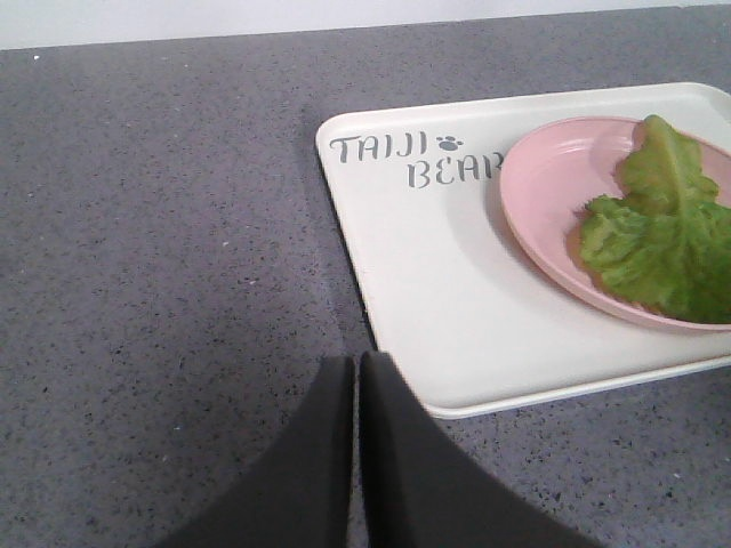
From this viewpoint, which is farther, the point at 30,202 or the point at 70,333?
the point at 30,202

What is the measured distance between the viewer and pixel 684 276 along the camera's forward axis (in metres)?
0.35

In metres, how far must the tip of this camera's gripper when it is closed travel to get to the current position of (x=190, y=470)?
0.19

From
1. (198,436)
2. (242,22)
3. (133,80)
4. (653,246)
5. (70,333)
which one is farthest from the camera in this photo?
(242,22)

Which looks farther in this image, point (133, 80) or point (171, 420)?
point (133, 80)

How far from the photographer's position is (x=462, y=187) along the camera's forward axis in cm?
42.0

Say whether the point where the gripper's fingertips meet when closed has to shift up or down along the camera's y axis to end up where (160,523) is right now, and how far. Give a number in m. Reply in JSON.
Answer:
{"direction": "down", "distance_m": 0.095}

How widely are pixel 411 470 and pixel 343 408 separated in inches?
0.79

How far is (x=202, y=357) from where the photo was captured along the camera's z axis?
31.5 cm

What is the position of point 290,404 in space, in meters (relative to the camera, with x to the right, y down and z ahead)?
(-0.033, 0.083, 0.300)

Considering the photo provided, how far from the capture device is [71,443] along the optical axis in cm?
27.9

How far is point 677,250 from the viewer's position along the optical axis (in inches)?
14.07

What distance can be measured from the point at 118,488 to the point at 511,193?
29.1 centimetres

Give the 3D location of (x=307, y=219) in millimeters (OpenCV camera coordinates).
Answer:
(-32, -19, 393)

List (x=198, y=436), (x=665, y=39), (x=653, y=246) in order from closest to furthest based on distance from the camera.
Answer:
(x=198, y=436) < (x=653, y=246) < (x=665, y=39)

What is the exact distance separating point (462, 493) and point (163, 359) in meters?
0.27

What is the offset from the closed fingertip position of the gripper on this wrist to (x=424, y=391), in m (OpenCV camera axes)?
(0.038, 0.047, 0.185)

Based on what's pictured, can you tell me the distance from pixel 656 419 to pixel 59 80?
50.5 centimetres

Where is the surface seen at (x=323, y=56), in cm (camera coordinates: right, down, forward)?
(-2.8, -18.1, 53.9)

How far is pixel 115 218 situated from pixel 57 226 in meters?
0.04

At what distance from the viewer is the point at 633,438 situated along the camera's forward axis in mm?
299

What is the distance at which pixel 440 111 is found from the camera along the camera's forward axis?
473 millimetres

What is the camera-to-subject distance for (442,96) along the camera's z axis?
506 mm

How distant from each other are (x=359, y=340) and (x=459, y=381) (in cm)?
6.1

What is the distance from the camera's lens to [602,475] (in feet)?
0.93

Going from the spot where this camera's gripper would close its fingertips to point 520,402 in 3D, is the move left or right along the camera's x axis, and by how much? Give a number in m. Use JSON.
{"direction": "right", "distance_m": 0.087}
